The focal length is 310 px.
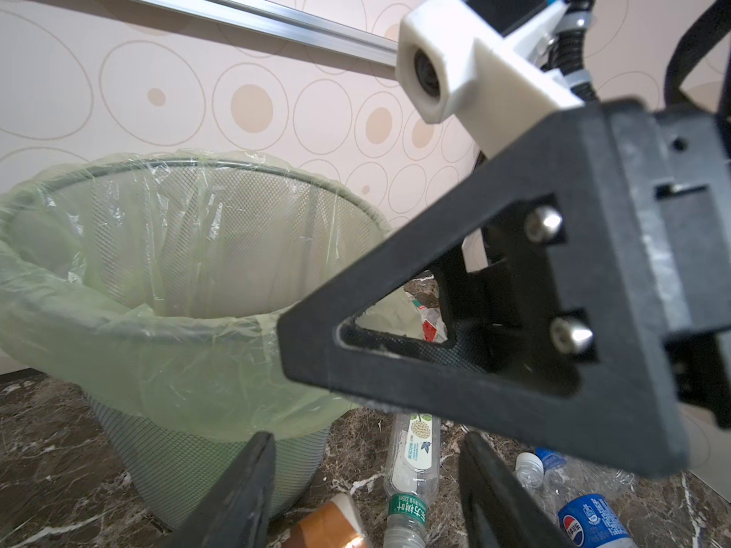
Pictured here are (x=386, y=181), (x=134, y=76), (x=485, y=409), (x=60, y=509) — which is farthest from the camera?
(x=386, y=181)

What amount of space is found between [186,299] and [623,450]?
1.266 ft

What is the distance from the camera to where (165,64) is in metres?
0.355

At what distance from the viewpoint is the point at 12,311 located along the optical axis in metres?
0.140

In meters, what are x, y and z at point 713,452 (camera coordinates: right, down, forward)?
(0.581, 0.278, 0.508)

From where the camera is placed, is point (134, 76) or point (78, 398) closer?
point (134, 76)

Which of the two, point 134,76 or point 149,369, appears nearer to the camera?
point 149,369

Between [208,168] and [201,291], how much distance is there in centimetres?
13.1

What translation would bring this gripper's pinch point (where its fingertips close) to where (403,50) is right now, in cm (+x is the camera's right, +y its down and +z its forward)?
(1.5, -12.9, 2.1)

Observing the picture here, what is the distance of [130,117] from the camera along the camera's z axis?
362 mm

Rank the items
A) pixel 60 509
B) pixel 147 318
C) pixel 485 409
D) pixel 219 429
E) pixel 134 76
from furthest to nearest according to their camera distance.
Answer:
1. pixel 134 76
2. pixel 60 509
3. pixel 219 429
4. pixel 147 318
5. pixel 485 409

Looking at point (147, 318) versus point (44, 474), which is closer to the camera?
point (147, 318)

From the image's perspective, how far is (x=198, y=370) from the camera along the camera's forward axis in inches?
5.46

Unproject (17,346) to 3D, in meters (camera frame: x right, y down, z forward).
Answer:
(-0.173, 0.034, 0.152)

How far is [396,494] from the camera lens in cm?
33.4

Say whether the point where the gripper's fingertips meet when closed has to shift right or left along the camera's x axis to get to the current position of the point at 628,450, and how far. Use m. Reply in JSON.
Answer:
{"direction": "right", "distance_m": 0.046}

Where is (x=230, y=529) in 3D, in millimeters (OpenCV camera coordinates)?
(-28, 50, 64)

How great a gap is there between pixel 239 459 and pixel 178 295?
1.033 ft

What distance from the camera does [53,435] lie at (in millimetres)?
347

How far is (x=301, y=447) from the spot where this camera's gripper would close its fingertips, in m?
0.212

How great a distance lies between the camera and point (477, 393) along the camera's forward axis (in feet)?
0.203

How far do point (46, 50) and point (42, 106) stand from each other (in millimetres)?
51

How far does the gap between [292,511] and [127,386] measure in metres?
0.269

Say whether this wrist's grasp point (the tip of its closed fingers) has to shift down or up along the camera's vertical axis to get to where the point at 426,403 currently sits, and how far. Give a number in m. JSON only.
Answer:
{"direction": "up", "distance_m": 0.025}

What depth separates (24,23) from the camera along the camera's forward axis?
286 millimetres

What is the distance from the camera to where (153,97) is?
1.193 ft

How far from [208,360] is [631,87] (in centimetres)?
73.3
